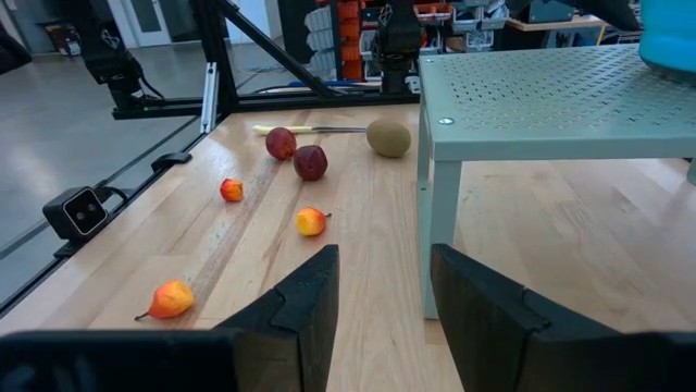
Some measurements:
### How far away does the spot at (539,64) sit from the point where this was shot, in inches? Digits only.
12.2

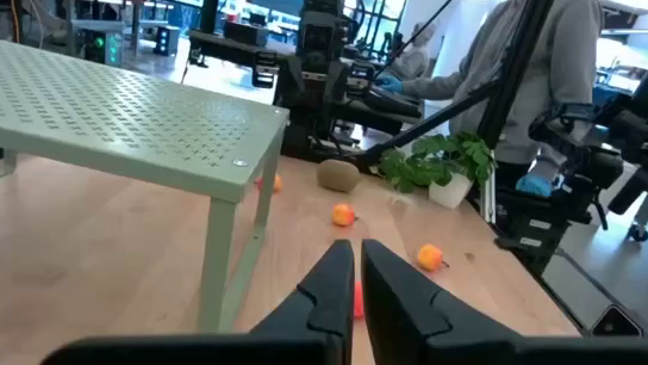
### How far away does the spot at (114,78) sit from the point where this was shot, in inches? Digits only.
14.5

